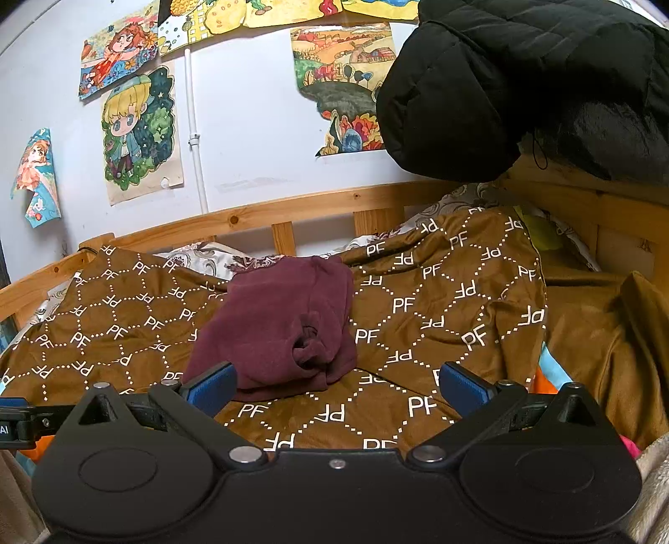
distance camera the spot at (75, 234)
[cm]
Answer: 72.2 cm
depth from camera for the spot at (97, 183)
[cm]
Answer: 67.9 cm
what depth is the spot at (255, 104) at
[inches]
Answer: 26.2 in
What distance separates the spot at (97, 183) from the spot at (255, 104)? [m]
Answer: 0.527 m
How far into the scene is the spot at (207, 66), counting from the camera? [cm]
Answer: 61.1 cm
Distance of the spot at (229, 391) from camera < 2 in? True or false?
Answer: False
